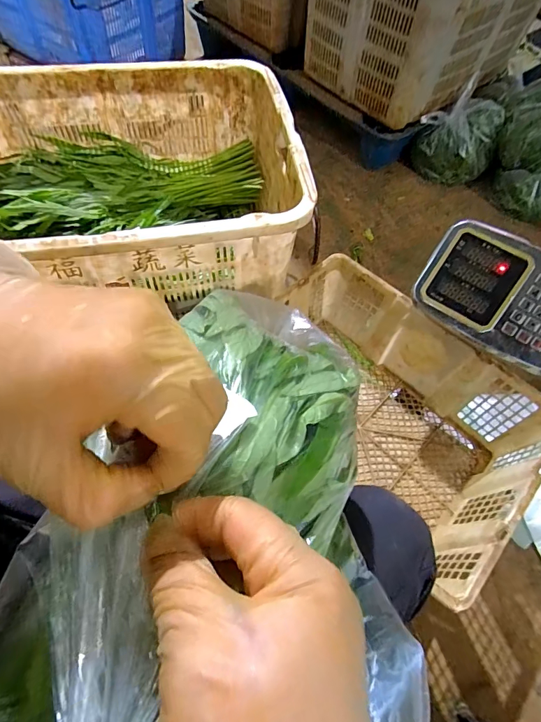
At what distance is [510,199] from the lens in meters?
1.192

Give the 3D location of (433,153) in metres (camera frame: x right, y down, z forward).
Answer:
(0.502, -0.637, 1.223)

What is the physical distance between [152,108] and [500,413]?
2.984ft

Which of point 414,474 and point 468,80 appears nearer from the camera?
point 414,474

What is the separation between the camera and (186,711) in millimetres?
99

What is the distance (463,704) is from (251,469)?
71.9 cm

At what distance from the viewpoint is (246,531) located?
138 millimetres

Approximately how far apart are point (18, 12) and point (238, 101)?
0.998m

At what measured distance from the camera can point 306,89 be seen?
127.1cm

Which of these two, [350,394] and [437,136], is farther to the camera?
[437,136]

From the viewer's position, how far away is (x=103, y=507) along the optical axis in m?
0.134

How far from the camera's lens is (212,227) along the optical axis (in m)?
0.577

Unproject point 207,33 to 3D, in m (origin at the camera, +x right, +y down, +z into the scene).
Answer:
(-0.227, -1.171, 1.425)

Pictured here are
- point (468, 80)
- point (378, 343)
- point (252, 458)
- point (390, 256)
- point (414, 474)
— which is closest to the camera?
point (252, 458)

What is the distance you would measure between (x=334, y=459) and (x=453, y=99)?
1.392 metres

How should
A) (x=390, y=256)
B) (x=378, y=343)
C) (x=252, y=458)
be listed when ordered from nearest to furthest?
(x=252, y=458) → (x=378, y=343) → (x=390, y=256)

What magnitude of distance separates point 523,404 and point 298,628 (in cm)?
66.6

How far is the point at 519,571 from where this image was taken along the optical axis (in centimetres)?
73.2

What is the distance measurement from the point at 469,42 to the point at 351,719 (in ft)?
4.780

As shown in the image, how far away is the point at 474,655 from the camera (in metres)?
0.659

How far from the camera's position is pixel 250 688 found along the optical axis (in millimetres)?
101

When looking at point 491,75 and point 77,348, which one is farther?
point 491,75

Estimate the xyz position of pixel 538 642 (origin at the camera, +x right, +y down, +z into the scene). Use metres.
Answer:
(0.453, 0.475, 0.672)
